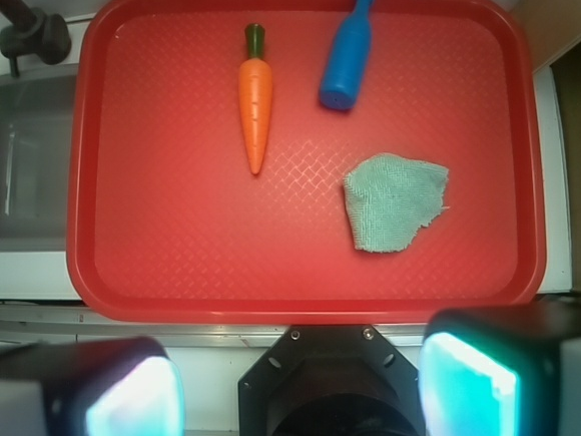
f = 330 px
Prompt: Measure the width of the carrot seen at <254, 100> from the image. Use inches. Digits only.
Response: 1.1

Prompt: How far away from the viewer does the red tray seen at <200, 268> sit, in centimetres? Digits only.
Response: 29.4

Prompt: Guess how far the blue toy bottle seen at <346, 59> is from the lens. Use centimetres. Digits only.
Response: 27.6

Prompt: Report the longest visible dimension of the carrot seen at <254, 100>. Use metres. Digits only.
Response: 0.138

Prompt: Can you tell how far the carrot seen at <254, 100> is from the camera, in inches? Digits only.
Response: 11.2

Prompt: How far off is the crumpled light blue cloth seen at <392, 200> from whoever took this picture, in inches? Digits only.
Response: 11.5

